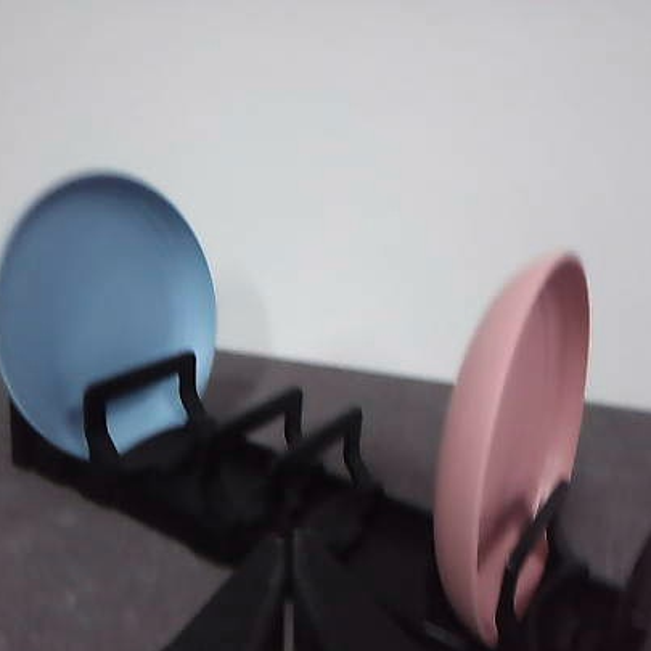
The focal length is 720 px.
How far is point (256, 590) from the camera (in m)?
0.101
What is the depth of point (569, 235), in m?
0.684
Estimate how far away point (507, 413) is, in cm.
39.0
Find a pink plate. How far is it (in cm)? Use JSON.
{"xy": [513, 442], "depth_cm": 41.5}
